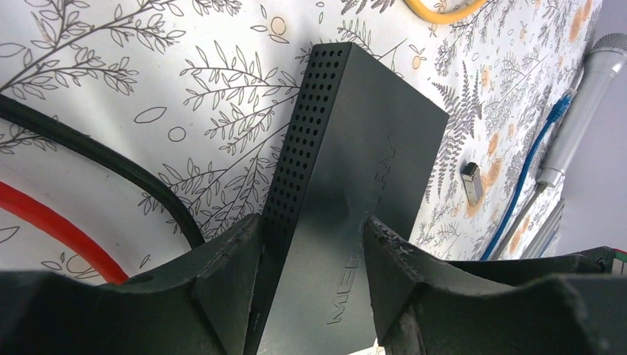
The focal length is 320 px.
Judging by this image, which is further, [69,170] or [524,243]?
[524,243]

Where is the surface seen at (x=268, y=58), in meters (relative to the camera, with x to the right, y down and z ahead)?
(-0.020, -0.052, 0.135)

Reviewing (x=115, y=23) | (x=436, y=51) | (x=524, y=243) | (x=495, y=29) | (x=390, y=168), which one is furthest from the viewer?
(x=524, y=243)

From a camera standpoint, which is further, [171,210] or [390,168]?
[390,168]

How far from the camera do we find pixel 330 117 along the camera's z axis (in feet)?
0.442

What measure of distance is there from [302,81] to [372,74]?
32 mm

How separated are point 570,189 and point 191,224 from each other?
767 mm

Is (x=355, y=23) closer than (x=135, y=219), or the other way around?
(x=135, y=219)

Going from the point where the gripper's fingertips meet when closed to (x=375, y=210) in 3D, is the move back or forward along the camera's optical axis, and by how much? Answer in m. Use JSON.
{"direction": "forward", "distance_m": 0.021}

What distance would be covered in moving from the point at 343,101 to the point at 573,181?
703 mm

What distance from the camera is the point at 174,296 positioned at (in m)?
0.060

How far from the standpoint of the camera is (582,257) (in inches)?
5.93

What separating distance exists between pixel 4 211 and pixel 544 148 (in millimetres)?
561

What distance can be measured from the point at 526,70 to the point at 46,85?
39.6 cm

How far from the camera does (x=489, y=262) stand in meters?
0.195

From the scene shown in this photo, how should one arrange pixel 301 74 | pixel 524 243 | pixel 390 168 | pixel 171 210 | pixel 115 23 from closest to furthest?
pixel 115 23, pixel 171 210, pixel 301 74, pixel 390 168, pixel 524 243

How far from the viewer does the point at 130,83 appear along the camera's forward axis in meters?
0.105

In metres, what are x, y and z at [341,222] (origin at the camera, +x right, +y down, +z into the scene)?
(0.013, 0.020, 0.155)

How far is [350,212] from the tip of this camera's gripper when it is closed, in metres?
0.022

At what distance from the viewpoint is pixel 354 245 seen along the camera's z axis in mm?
166

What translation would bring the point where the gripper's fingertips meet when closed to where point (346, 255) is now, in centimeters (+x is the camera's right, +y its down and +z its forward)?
(1.8, 2.0, 1.4)

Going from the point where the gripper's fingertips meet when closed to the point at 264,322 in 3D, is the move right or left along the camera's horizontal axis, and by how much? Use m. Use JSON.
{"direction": "left", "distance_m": 0.020}

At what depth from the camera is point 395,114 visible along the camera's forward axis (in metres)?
0.162

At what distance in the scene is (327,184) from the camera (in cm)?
14.3

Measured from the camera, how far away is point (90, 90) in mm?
98

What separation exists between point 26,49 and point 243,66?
0.218 ft

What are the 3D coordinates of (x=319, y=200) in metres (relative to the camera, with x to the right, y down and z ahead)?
(0.002, 0.009, 0.142)
